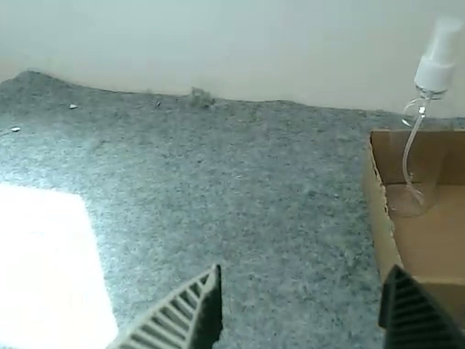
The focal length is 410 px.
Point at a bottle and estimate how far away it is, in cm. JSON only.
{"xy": [417, 154], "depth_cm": 37.5}
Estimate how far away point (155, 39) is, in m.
0.609
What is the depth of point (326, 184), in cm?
44.6
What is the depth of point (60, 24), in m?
0.624
